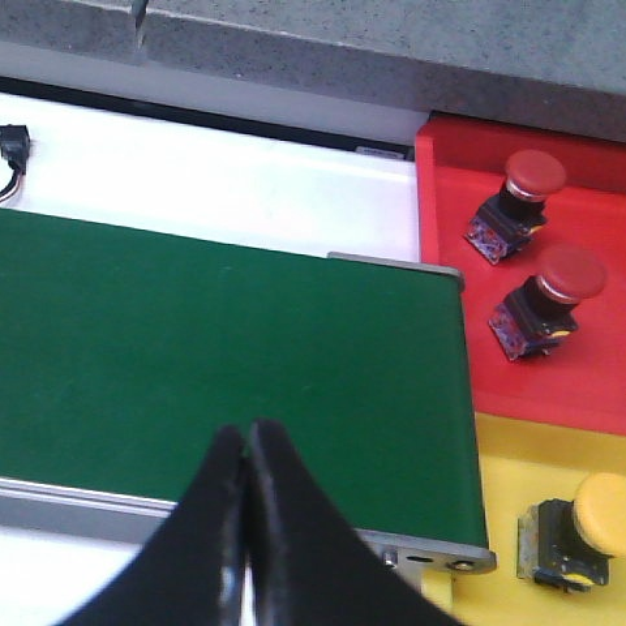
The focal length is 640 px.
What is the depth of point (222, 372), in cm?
31.5
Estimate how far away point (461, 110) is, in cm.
46.8
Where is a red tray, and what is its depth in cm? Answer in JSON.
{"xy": [601, 381], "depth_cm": 41.0}
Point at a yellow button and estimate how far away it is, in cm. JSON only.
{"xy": [618, 521], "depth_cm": 28.0}
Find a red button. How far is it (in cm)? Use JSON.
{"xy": [534, 170], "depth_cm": 40.9}
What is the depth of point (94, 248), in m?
0.350
